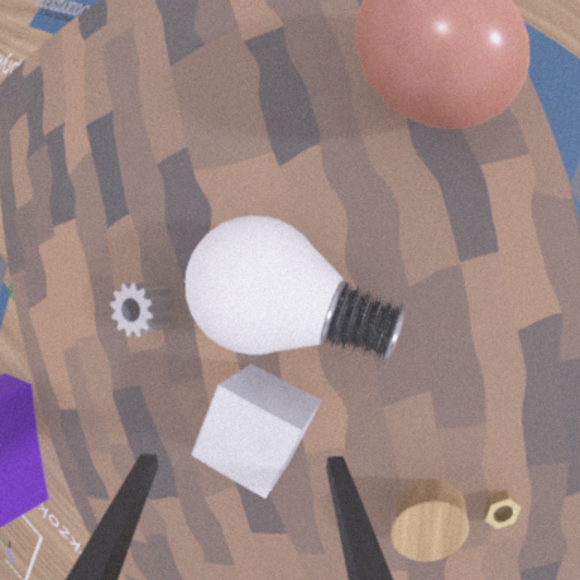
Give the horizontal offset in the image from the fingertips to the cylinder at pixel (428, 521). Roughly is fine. right 8 cm
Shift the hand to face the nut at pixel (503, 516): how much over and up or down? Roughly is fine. right 13 cm / down 4 cm
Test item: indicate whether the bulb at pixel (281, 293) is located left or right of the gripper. right
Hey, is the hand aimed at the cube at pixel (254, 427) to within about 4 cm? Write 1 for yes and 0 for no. 1
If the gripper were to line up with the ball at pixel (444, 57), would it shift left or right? right
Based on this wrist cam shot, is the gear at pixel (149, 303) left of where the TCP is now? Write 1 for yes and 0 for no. 1
